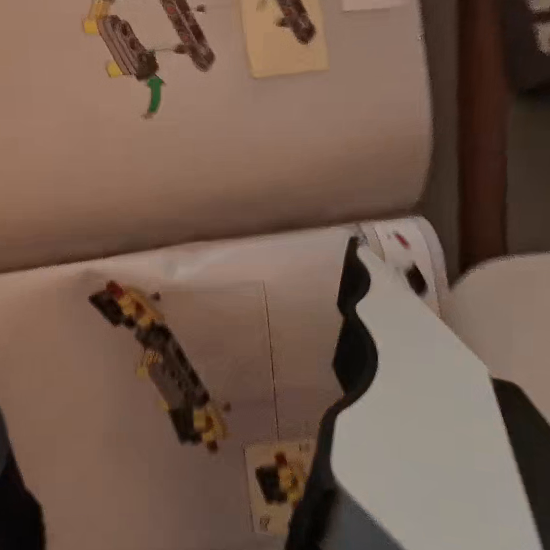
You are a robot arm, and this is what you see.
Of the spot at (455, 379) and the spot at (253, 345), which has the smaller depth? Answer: The spot at (455, 379) is the nearer one.
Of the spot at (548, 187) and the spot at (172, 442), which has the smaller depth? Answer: The spot at (172, 442) is the nearer one.
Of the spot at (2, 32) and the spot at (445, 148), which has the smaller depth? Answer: The spot at (2, 32) is the nearer one.
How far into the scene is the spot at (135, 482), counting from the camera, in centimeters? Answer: About 19.4 centimetres from the camera.
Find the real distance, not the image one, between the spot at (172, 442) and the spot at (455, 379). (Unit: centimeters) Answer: Close to 13.1 centimetres.
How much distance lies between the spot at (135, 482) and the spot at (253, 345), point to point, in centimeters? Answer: Best guess: 7.1 centimetres.
